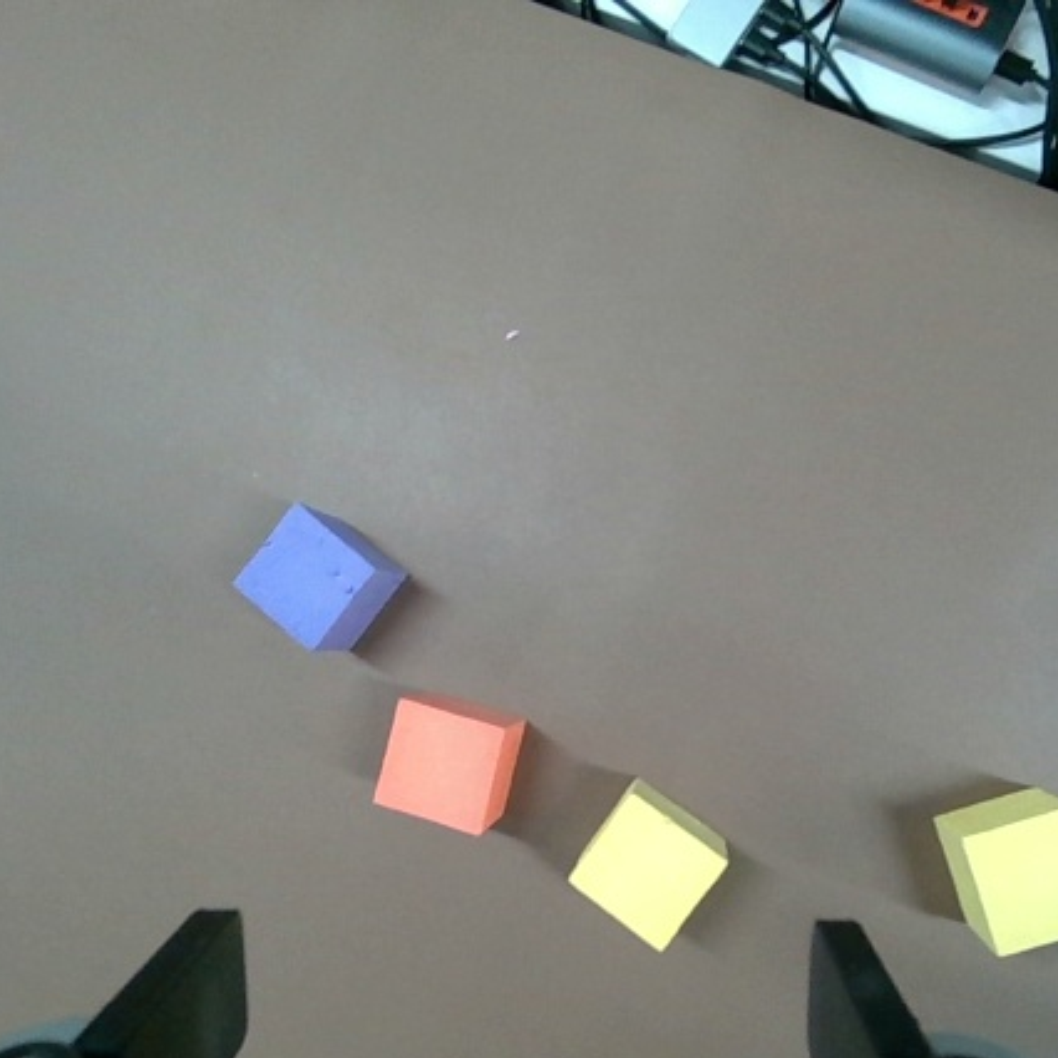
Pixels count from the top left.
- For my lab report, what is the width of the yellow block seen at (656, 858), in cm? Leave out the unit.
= 6.3
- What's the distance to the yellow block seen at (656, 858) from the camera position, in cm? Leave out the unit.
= 50.4
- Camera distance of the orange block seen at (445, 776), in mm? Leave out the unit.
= 518
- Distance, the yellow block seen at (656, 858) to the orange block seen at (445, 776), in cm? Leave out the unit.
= 12.0
